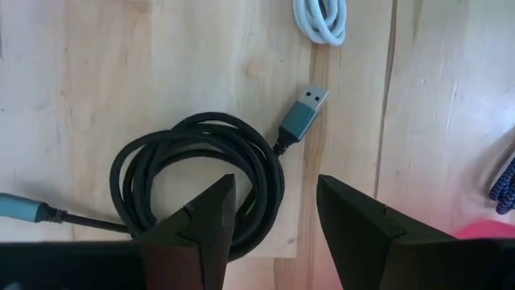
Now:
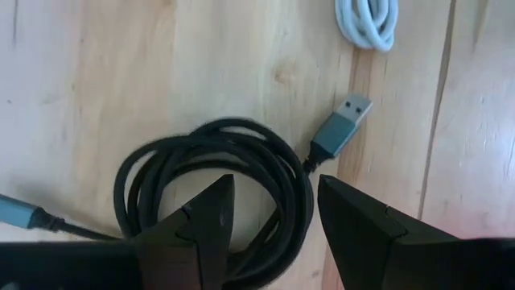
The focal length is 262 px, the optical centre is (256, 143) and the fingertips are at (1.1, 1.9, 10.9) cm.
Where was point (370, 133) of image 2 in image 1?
[329, 117]
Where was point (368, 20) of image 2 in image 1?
[320, 19]
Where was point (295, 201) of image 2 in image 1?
[266, 179]
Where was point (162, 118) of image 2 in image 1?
[146, 115]
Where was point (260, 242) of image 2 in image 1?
[240, 217]
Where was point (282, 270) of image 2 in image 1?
[261, 237]
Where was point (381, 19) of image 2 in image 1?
[332, 17]
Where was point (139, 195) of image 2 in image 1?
[132, 186]
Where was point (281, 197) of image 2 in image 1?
[255, 177]
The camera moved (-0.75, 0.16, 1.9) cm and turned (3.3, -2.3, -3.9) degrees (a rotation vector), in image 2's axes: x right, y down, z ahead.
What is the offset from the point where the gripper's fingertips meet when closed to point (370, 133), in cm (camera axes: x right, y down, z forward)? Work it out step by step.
Same point in image 1: (329, 117)
Lens distortion: small
With the camera's turn undone = (329, 117) rotated by (-3.3, 2.3, 3.9) degrees = (341, 137)
Disparity in x = 341 − 370 = -29 px
Pixels from centre = 341 − 256 = 85 px
Depth = (focal length × move right − pixels from centre × move ahead) ÷ disparity = (262 × (-0.75) − 85 × 1.9) ÷ (-29) = (-196.5 − 161.5) ÷ (-29) = -358 ÷ (-29) = 12.3 cm
Right of the camera = (x − centre x) × depth ÷ focal length = (370 − 256) × 12.3 ÷ 262 = 5.4 cm
Down from the camera = (y − centre y) × depth ÷ focal length = (133 − 143) × 12.3 ÷ 262 = -0.5 cm
Offset = (right, down, depth) − fingertips = (5.4, -0.5, 12.3) − (1.1, 1.9, 10.9) = (4.3, -2.4, 1.4) cm
Is that point where the fingertips would close? no
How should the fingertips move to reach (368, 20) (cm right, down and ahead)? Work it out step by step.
Same point in image 1: (320, 19)
Lens distortion: small
With the camera's turn undone = (320, 19) rotated by (-3.3, 2.3, 3.9) degrees = (337, 41)
Disparity in x = 337 − 368 = -31 px
Pixels from centre = 337 − 256 = 81 px
Depth = (focal length × move right − pixels from centre × move ahead) ÷ disparity = (262 × (-0.75) − 81 × 1.9) ÷ (-31) = (-196.5 − 153.9) ÷ (-31) = -350.4 ÷ (-31) = 11.3 cm
Right of the camera = (x − centre x) × depth ÷ focal length = (368 − 256) × 11.3 ÷ 262 = 4.8 cm
Down from the camera = (y − centre y) × depth ÷ focal length = (20 − 143) × 11.3 ÷ 262 = -5.3 cm
Offset = (right, down, depth) − fingertips = (4.8, -5.3, 11.3) − (1.1, 1.9, 10.9) = (3.7, -7.2, 0.4) cm
Is that point where the fingertips would close? no
